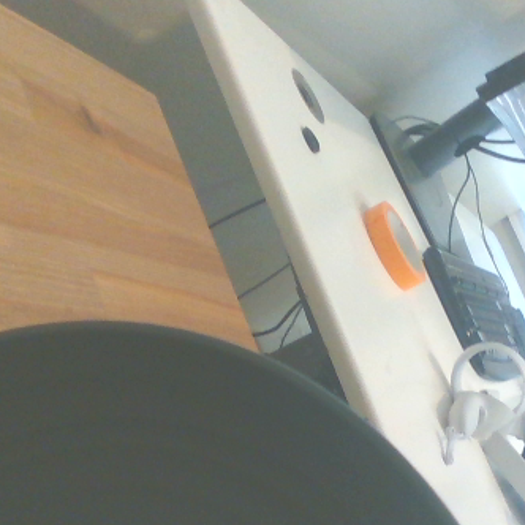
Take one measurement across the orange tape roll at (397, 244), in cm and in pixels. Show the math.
Physical size ≈ 10.6 cm
Opposite edges: (374, 206), (414, 286)
Size in the image = √((414 - 374)² + (286 - 206)²) = 89 px
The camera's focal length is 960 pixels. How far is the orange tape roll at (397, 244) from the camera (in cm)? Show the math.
Distance = focal length × physical size / size in the image = 960 × 10.6 / 89 = 114.3 cm
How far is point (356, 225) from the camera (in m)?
1.074
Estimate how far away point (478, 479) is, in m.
1.071
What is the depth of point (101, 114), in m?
0.646
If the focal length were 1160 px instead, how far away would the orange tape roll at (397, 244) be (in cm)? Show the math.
Distance = focal length × physical size / size in the image = 1160 × 10.6 / 89 = 138.2 cm
